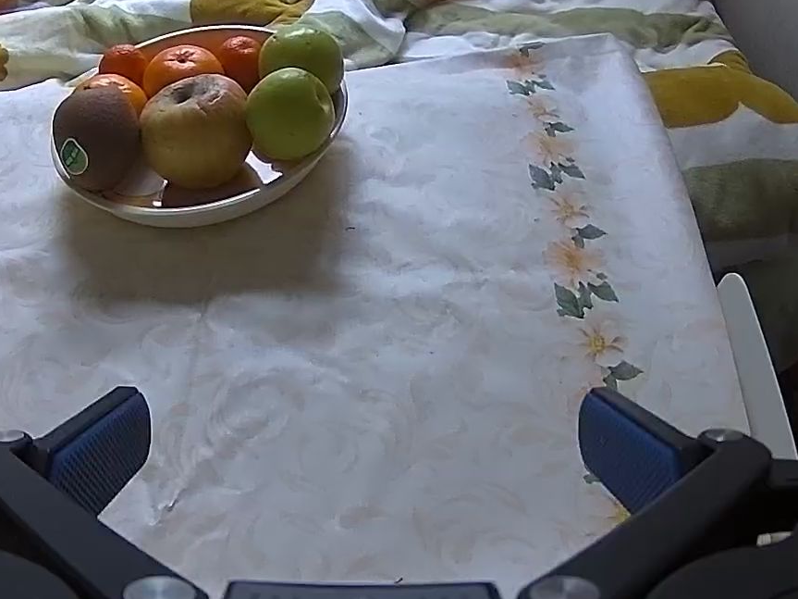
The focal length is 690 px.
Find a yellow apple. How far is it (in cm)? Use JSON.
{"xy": [195, 128], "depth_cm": 37.7}
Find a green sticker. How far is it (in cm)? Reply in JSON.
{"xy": [74, 157], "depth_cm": 36.7}
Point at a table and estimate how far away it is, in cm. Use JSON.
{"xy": [397, 311], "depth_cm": 36.3}
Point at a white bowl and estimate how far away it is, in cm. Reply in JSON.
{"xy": [202, 216], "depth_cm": 37.2}
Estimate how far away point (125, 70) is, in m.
0.448
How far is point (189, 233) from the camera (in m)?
0.404
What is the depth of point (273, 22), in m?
0.830
